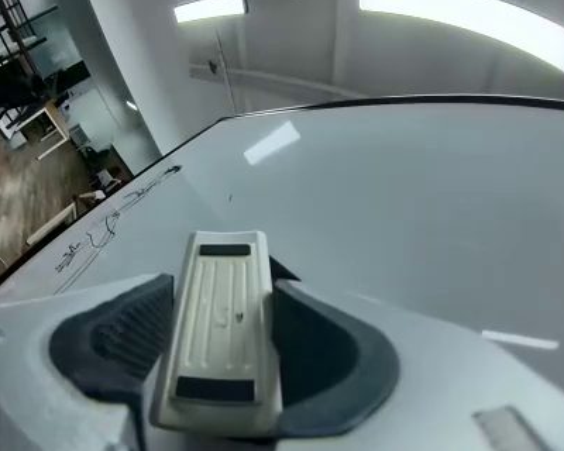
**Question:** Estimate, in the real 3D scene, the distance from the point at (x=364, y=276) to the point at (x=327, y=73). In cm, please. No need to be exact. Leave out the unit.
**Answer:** 276

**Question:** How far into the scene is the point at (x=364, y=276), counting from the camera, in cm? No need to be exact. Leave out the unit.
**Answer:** 14

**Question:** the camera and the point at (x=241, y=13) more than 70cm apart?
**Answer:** Yes.

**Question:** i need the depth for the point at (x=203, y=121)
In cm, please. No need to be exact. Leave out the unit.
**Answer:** 422

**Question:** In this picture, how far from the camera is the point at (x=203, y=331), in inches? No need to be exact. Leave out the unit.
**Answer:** 4

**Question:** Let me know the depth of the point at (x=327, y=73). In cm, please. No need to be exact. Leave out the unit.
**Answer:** 218

